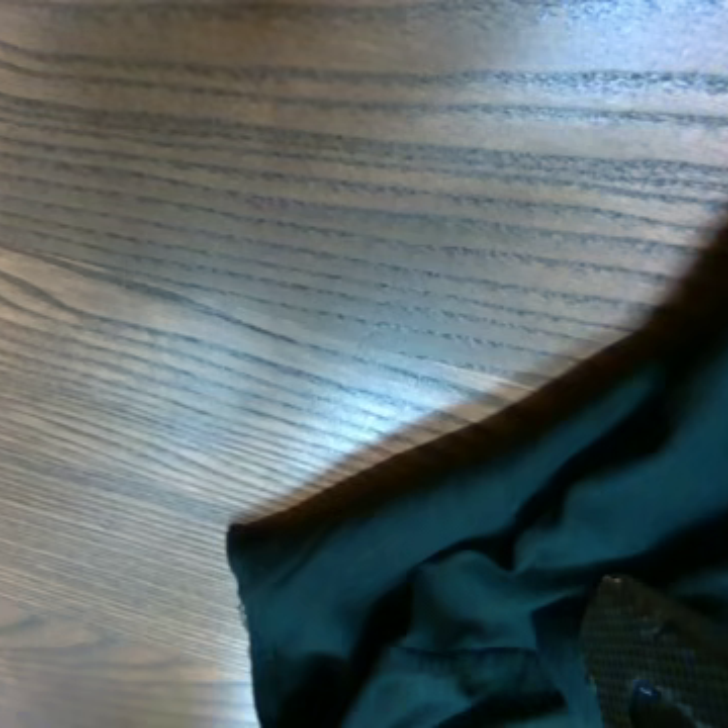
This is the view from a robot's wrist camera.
[INFO] claw tip to the dark fabric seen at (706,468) distance: 127 mm
